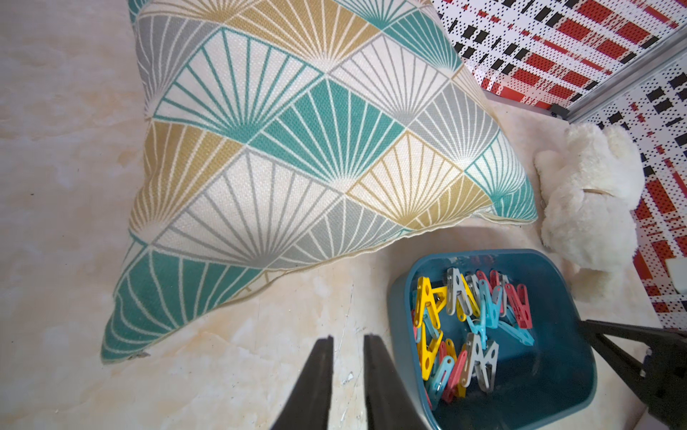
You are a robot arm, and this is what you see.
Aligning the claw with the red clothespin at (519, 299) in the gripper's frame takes 25.0cm to the right and 17.4cm down.
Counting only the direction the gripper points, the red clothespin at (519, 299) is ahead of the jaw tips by 19.5cm.
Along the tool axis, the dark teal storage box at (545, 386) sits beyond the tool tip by 11.7cm.
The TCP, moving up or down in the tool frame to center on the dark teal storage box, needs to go 23.4cm down.
